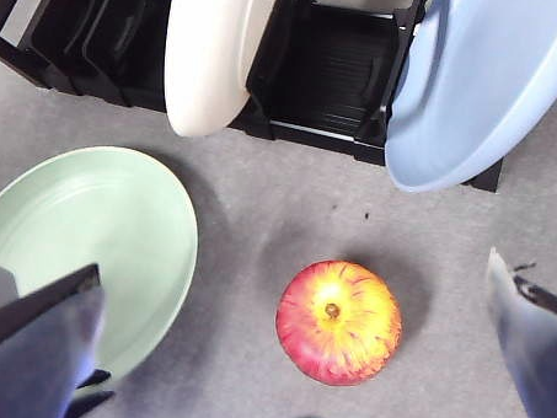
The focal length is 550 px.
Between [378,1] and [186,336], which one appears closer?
[186,336]

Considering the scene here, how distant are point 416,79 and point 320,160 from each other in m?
0.09

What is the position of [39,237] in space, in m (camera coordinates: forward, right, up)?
(0.454, -0.190, -0.022)

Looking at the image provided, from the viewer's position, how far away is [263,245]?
0.40 meters

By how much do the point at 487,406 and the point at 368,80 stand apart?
233 millimetres

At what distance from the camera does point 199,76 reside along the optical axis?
11.21 inches

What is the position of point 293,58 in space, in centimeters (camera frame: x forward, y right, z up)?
(42.8, 1.1, 11.8)

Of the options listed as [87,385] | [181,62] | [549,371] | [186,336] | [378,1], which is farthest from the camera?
[378,1]

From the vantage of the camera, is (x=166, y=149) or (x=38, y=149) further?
(x=38, y=149)

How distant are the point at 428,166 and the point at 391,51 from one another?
0.13 m

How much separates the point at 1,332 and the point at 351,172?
1.065 ft

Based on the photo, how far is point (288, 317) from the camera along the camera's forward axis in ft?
1.05

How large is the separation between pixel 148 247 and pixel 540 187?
0.925ft

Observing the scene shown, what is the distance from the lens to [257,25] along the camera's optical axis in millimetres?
327

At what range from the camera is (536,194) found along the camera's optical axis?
36.0 centimetres

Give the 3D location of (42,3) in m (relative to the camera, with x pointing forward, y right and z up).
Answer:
(0.441, -0.187, 0.164)

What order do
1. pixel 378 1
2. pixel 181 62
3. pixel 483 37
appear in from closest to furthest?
pixel 181 62, pixel 483 37, pixel 378 1

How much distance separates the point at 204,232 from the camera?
0.42m

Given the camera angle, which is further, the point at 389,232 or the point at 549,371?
the point at 389,232

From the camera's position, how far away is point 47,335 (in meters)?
0.10

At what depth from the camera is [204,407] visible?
382 mm

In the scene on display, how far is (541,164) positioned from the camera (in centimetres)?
36.5

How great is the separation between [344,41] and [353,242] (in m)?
0.16
